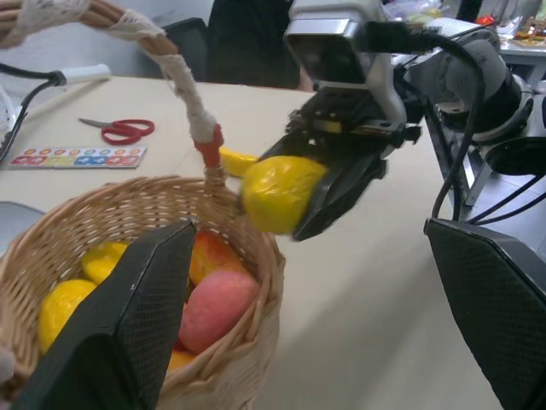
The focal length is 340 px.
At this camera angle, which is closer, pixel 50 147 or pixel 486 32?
pixel 486 32

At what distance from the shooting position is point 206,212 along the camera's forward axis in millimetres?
324

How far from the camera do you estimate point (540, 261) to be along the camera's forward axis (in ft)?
0.220

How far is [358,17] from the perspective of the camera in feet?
0.541

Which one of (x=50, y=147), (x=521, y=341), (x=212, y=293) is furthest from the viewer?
(x=50, y=147)

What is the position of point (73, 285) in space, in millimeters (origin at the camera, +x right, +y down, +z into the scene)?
(-158, 66, 268)

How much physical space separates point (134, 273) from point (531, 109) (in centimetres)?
37.0

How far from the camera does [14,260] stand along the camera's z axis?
0.763ft

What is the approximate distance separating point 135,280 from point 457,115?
1.078 feet

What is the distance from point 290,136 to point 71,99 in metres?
0.721

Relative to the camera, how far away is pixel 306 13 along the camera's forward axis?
18.0cm

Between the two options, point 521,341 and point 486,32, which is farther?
point 486,32

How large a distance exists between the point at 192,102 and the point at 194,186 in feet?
0.362

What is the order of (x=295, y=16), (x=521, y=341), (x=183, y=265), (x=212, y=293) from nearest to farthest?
(x=521, y=341)
(x=183, y=265)
(x=295, y=16)
(x=212, y=293)

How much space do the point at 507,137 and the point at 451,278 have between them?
0.295 metres

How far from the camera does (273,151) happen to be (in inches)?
8.71

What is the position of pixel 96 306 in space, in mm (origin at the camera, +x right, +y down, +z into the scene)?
(-31, 18, 59)

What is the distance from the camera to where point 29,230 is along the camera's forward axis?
251 mm

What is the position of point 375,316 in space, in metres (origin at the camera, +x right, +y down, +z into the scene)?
(0.099, 0.106, 0.315)

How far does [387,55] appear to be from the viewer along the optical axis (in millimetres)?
184

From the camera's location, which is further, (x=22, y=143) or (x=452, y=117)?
(x=22, y=143)

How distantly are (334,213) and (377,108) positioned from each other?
0.243 feet

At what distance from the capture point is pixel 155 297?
0.069 metres
